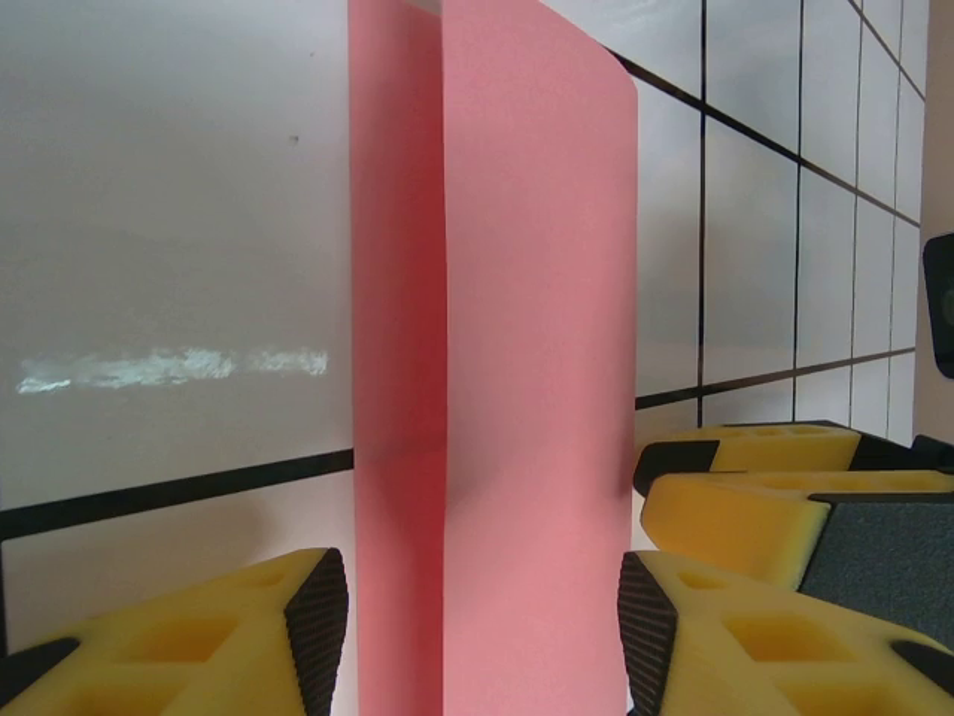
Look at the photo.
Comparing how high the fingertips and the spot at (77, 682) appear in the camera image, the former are higher.
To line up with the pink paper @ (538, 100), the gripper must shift right.
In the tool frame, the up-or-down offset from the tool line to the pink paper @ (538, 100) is 0.066m up.
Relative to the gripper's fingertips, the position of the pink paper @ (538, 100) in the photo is higher.
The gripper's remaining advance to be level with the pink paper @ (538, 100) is 0.087m.
